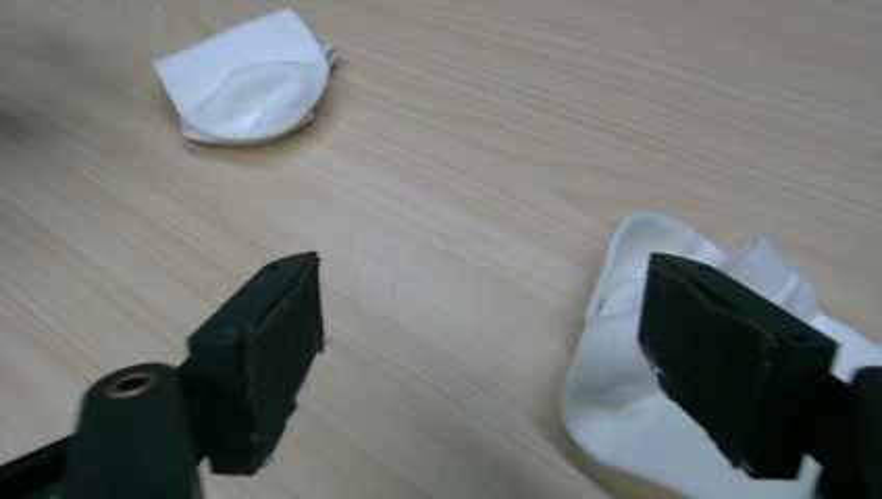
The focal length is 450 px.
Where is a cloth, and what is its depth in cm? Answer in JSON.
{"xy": [244, 80], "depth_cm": 22.6}
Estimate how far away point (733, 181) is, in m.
0.212
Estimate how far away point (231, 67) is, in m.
0.235
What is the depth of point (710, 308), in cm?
7.4
